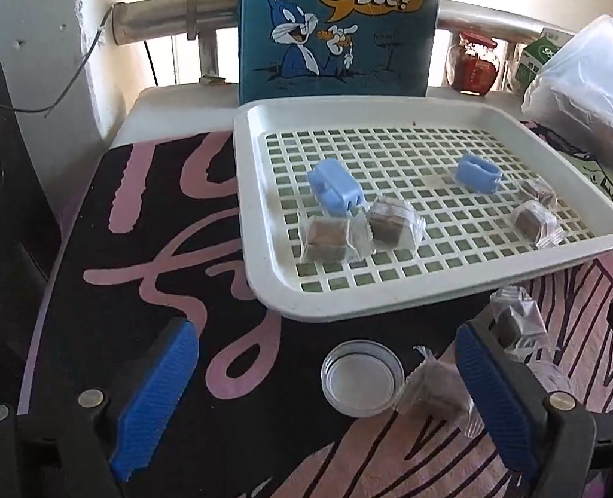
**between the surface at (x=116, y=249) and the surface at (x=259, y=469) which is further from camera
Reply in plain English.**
From the camera's viewpoint, the farther of the surface at (x=116, y=249) and the surface at (x=259, y=469) is the surface at (x=116, y=249).

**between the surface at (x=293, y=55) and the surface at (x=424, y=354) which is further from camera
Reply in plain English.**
From the camera's viewpoint, the farther of the surface at (x=293, y=55) and the surface at (x=424, y=354) is the surface at (x=293, y=55).

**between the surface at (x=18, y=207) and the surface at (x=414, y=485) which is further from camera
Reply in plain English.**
From the camera's viewpoint, the farther of the surface at (x=18, y=207) and the surface at (x=414, y=485) is the surface at (x=18, y=207).

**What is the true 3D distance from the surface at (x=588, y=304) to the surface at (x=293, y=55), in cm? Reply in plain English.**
Measured point to point, the surface at (x=588, y=304) and the surface at (x=293, y=55) are 41.3 cm apart.

